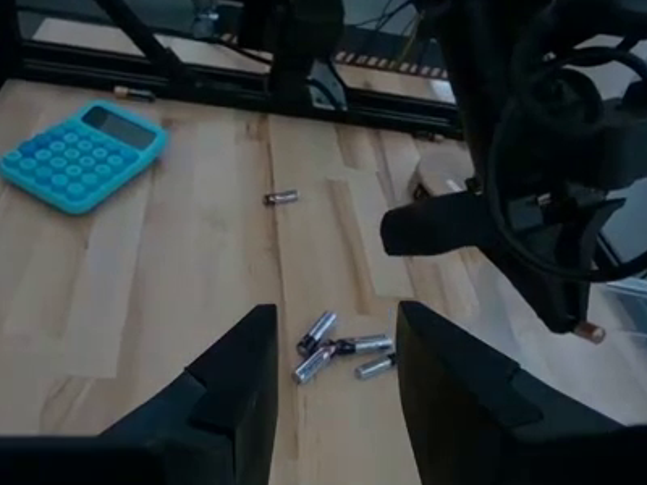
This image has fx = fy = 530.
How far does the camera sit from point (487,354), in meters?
0.081 meters
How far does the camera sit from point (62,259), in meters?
0.451 meters
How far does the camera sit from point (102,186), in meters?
0.501 meters
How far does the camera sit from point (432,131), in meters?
0.773 meters
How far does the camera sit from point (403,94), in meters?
0.829 meters
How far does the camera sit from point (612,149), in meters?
0.261 meters
